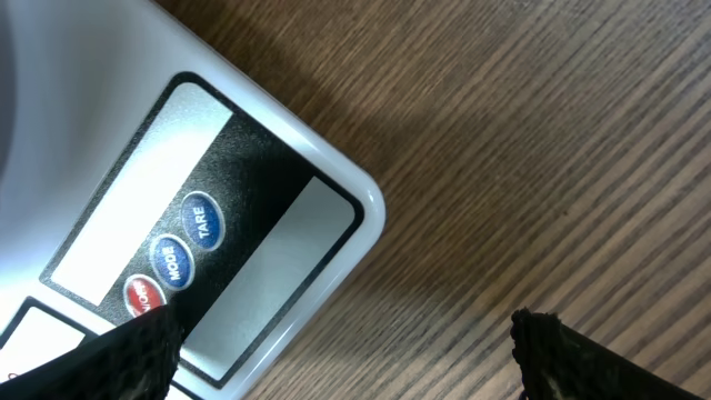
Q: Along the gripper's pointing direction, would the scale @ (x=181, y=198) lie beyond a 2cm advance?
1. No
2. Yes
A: 1.
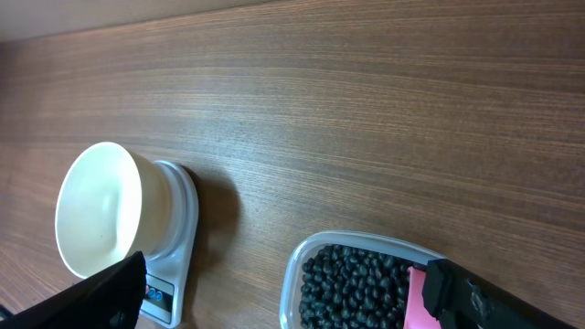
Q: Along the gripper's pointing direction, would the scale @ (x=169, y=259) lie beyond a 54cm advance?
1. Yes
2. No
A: 2.
